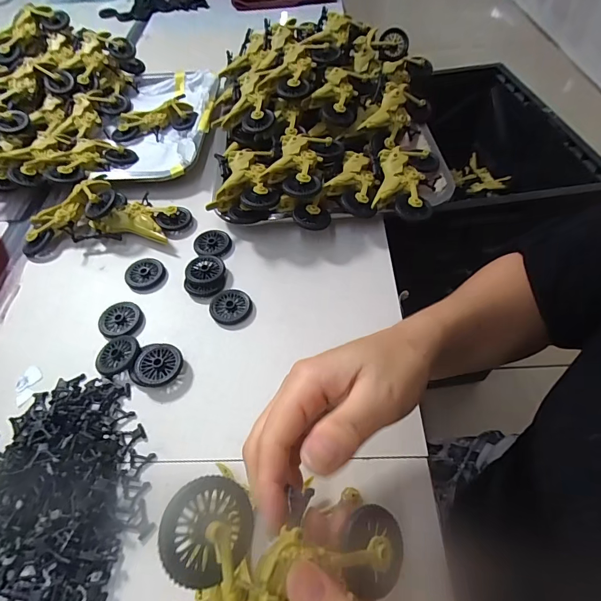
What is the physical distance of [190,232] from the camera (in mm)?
434

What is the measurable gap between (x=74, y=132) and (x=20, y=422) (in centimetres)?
39.9

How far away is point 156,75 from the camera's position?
24.07 inches

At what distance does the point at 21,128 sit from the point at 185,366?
39.5cm

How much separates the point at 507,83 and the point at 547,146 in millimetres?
176

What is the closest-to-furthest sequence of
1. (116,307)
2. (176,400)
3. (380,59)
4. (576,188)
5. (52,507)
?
(52,507), (176,400), (116,307), (380,59), (576,188)

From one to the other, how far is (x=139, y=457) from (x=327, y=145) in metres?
0.36

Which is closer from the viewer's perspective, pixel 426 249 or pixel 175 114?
pixel 175 114

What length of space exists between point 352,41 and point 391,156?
0.21 meters

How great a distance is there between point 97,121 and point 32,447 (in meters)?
0.45

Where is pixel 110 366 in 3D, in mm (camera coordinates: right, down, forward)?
(-158, 55, 329)

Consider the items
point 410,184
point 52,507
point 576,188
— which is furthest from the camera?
point 576,188

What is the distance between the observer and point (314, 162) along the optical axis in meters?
0.41

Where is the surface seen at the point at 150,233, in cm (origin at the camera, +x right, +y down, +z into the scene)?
(-15.6, -7.0, 40.9)

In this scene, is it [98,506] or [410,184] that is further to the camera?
[410,184]

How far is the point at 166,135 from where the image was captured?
0.54 metres

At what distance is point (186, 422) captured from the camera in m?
0.31

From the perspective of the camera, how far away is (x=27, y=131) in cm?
49.2

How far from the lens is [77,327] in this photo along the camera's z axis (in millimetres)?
363

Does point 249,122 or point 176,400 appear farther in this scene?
point 249,122

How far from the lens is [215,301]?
36.4 cm

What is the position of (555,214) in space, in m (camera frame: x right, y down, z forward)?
(0.401, -0.135, 0.619)

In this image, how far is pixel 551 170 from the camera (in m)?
0.75
